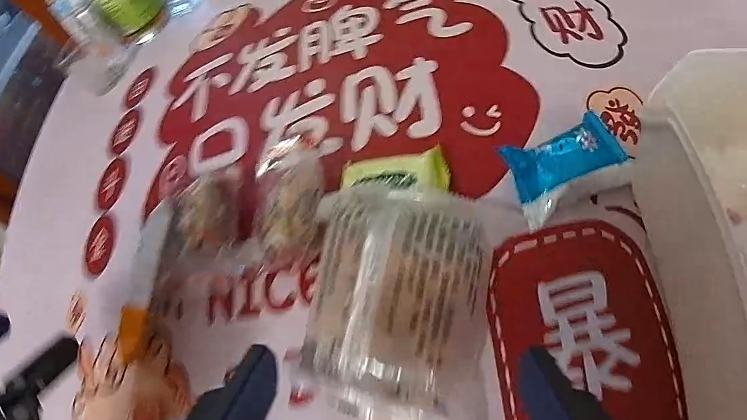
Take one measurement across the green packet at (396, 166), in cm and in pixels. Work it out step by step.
Actual span ≈ 6.0 cm
Edges: (346, 166), (448, 168)
Span in the image = √((448 - 346)² + (168 - 166)²) = 102 px
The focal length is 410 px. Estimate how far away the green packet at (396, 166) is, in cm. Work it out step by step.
Distance = focal length × actual span / span in the image = 410 × 6.0 / 102 = 24.1 cm
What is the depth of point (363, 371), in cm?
16.7
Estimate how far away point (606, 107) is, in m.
0.23
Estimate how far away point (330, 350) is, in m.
0.17
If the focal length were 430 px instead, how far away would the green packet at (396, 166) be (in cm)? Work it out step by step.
Distance = focal length × actual span / span in the image = 430 × 6.0 / 102 = 25.3 cm
